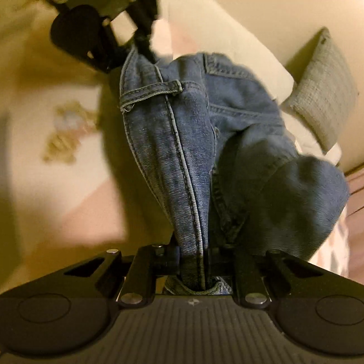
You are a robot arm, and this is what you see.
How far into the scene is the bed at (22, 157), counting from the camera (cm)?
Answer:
about 14.1cm
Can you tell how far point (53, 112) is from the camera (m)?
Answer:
about 0.168m
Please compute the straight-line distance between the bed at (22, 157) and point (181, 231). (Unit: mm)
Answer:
about 147mm
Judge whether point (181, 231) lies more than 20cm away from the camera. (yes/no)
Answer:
no
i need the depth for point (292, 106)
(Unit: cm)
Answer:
about 57.5cm
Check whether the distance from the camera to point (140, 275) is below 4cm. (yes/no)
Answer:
no
